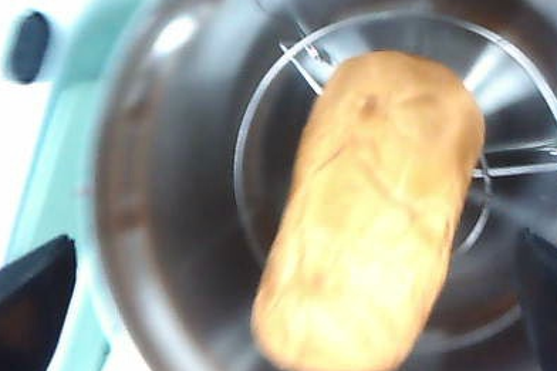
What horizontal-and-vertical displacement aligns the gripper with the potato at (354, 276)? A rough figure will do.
Right: 1 inch; down: 1 inch
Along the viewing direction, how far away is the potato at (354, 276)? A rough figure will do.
6 inches
